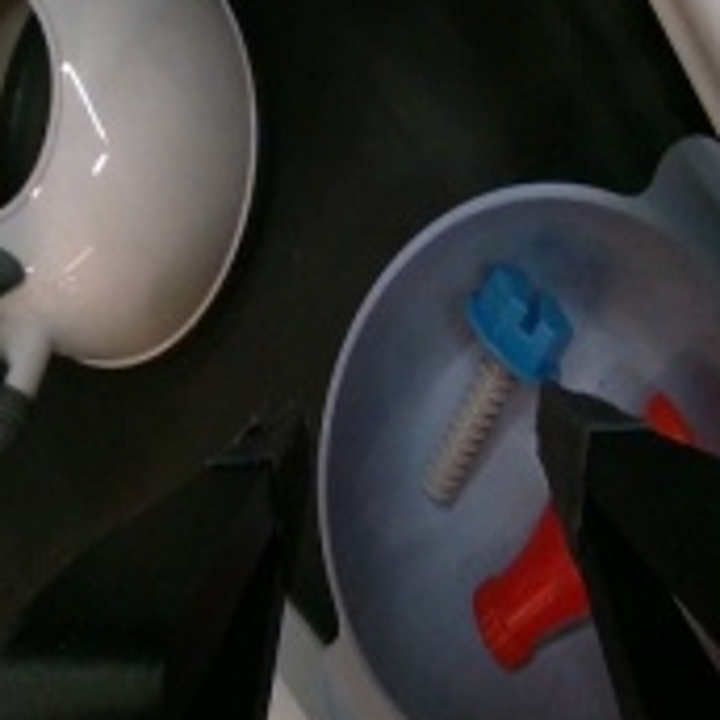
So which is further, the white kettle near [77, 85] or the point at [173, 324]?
the point at [173, 324]
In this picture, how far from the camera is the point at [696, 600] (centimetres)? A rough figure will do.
about 8 cm
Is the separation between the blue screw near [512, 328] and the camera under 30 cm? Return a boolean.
true
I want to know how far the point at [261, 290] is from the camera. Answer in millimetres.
about 247 mm
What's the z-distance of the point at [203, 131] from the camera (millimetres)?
about 215 mm
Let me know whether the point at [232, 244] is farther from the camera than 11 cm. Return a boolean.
true
